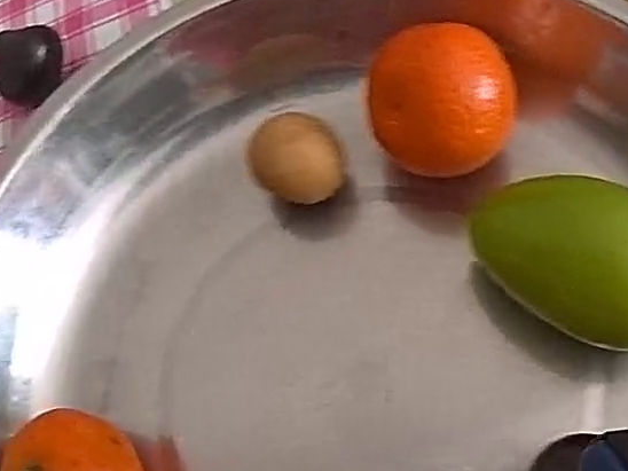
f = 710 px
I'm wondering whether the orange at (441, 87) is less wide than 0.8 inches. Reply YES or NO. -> NO
